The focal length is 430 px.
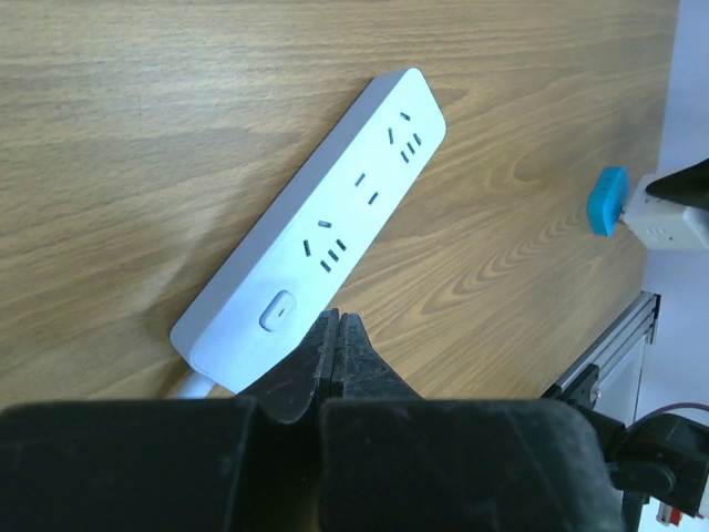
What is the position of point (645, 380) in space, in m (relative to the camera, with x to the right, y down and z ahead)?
(0.498, 0.188, 0.743)

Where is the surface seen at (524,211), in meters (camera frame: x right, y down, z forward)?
(0.140, -0.051, 0.364)

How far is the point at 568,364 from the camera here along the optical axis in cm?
50.9

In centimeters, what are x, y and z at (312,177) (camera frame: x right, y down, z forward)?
(-2.0, -4.2, 19.4)

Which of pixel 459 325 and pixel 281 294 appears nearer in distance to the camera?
pixel 281 294

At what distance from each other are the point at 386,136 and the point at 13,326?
6.56 inches

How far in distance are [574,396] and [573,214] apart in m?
0.23

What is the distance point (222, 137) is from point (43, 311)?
94 millimetres

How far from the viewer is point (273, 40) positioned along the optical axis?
188 millimetres

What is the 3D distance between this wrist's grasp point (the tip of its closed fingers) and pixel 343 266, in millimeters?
59

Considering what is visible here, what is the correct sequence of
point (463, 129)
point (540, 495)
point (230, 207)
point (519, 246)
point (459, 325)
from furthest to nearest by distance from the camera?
point (519, 246) > point (459, 325) > point (463, 129) > point (230, 207) > point (540, 495)

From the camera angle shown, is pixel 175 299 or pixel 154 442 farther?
pixel 175 299

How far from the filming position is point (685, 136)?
562 mm

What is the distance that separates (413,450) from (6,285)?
16.6 cm

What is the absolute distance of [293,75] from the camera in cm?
19.8

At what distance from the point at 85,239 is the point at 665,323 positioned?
79.7 centimetres

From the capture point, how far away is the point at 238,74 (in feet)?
0.59

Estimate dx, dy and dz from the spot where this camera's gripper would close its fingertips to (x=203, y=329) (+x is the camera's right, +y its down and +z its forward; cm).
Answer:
(-5.3, 0.6, 1.7)

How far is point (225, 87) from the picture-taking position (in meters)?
0.18

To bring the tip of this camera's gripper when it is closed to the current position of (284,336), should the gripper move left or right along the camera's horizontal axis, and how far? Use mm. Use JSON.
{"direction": "left", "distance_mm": 26}

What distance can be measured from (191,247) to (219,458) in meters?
0.16

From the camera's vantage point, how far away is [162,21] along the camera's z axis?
158 mm

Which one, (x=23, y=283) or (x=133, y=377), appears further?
(x=133, y=377)

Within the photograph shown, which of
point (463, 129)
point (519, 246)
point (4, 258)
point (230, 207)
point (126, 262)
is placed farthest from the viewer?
point (519, 246)

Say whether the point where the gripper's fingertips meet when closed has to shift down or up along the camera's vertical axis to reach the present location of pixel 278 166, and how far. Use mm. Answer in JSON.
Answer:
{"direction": "up", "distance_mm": 66}

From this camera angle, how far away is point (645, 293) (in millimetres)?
675

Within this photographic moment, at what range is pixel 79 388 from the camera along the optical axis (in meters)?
0.17
